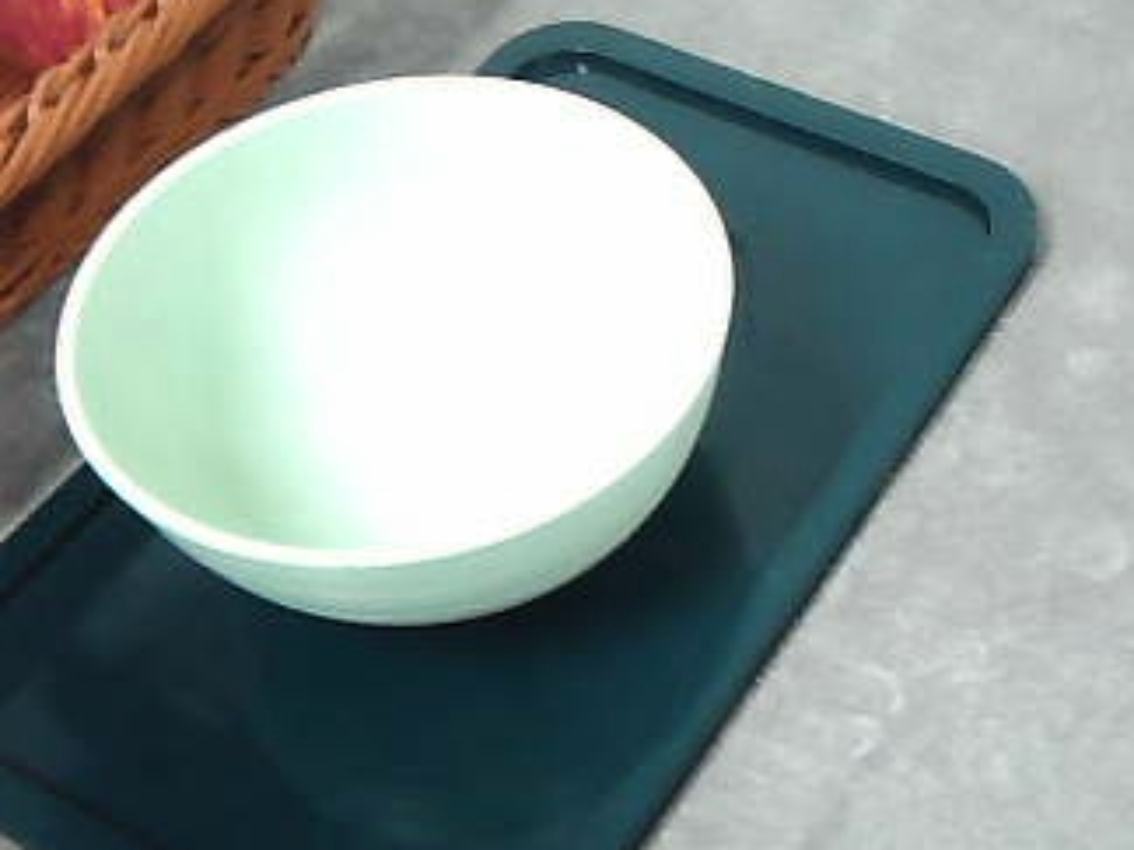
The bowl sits three hundred seventy-one millimetres from the camera.
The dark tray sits three hundred twenty millimetres from the camera.
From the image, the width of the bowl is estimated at one hundred thirty-four millimetres.
